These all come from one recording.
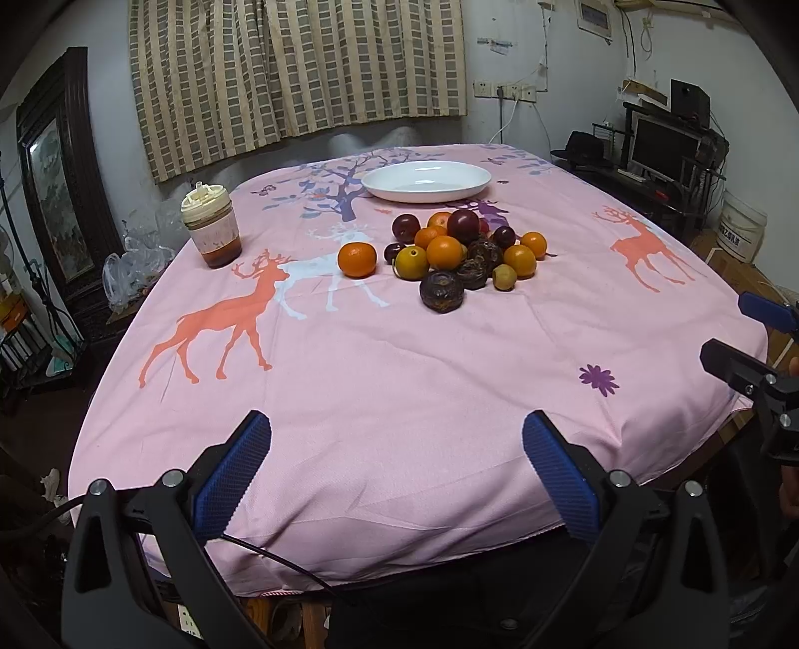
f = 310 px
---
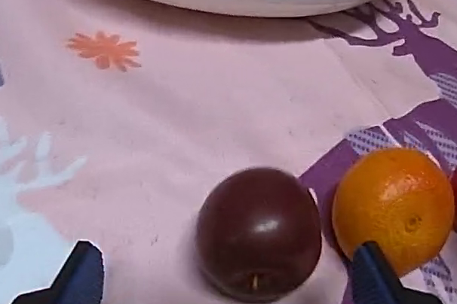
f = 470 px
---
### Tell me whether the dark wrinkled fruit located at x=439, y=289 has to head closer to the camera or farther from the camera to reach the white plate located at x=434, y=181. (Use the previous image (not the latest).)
Farther.

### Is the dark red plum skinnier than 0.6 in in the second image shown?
No.

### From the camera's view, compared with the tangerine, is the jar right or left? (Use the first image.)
Left.

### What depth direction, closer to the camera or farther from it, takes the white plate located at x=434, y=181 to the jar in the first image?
Closer.

